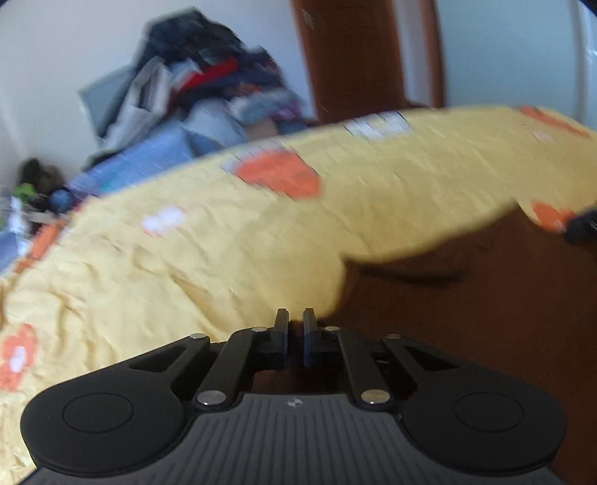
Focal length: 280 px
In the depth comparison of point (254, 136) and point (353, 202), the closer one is point (353, 202).
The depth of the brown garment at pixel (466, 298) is 0.146 meters.
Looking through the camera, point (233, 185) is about 0.318 meters away.
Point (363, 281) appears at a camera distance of 0.179 meters.
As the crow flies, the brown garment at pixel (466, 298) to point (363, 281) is 0.069 meters.
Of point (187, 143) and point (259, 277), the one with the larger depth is point (187, 143).
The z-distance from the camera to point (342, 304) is 0.169 meters.
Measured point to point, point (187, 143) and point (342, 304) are 0.614 meters apart.
